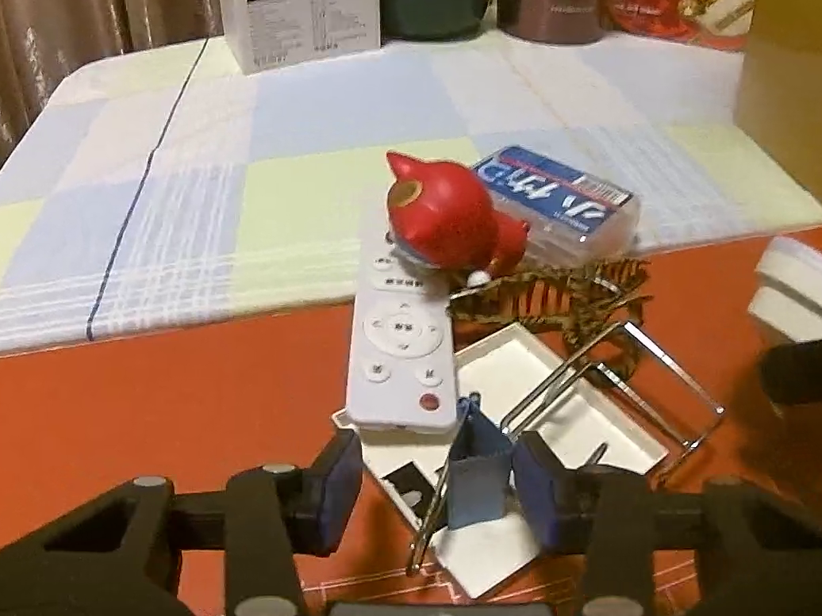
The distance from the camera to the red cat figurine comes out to 9.0 inches.
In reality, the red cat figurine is 1.7 inches wide.
